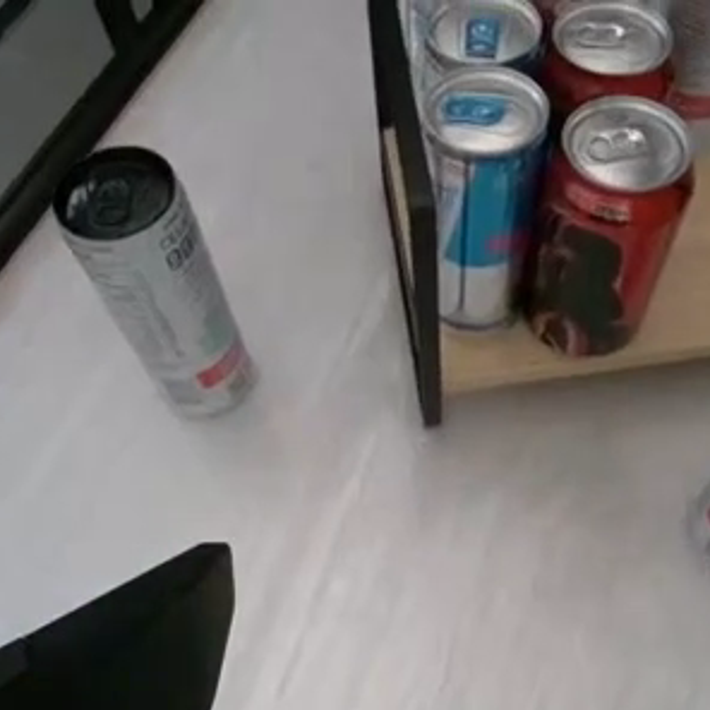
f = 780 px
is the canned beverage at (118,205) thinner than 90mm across Yes.
